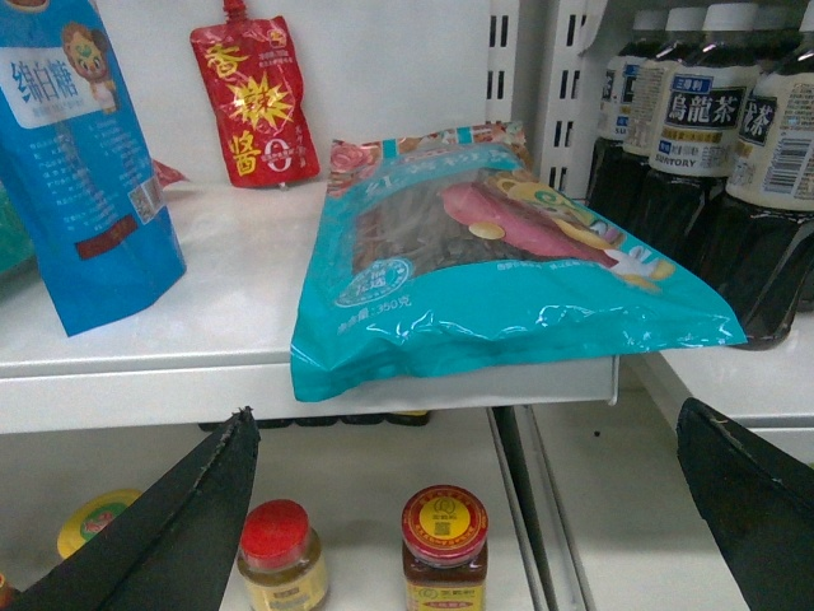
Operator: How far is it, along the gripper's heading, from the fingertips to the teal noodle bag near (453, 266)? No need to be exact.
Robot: Approx. 16 centimeters
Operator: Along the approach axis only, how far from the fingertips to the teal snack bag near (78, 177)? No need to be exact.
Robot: Approx. 18 centimeters
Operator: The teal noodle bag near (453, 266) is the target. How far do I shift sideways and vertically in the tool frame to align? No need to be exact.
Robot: 1 centimeter right; 4 centimeters down
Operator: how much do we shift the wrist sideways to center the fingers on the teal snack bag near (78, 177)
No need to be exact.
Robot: 18 centimeters left
